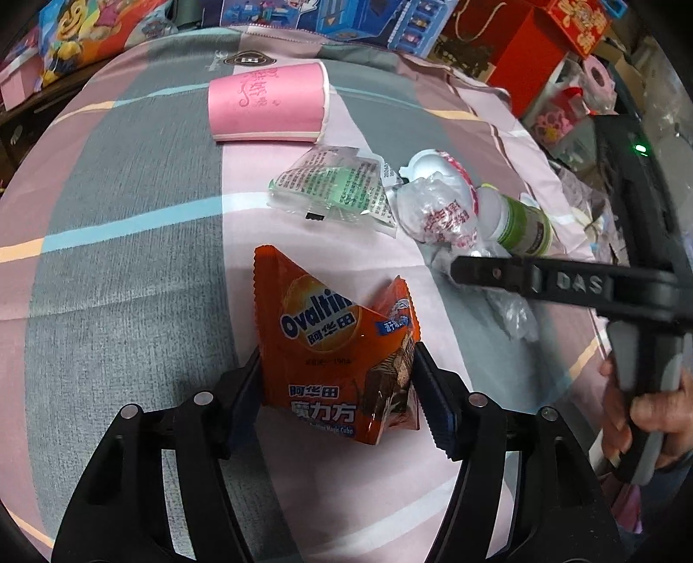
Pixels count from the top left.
Query: how far away is the surface at (362, 216) from the camera in this shot
[cm] No need to be exact.
Result: 15 centimetres
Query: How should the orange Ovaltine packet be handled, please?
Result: Gently, to avoid crushing it.
Query: Is the orange Ovaltine wrapper at (329, 329) nearer the camera than the pink paper cup at (269, 104), or is it the reverse?
Result: the orange Ovaltine wrapper
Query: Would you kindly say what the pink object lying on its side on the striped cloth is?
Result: It is a pink paper cup.
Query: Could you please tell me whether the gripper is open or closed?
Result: The gripper is closed around an item held between its jaws.
Query: For this image, determine the depth of the surface at (361, 153). [cm] No need to be exact.
Result: 17 centimetres
